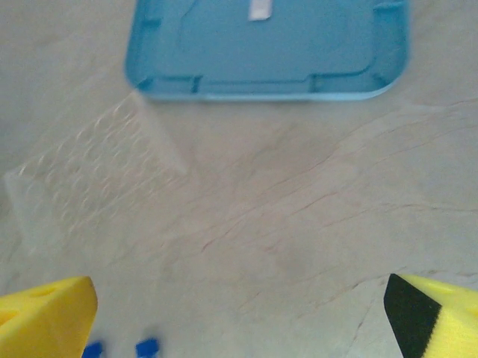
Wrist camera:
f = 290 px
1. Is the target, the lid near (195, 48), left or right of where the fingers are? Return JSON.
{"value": "left"}
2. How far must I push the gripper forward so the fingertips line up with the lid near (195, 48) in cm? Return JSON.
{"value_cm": 23.4}
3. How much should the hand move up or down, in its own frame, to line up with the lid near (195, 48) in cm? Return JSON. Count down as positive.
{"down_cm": -6.2}
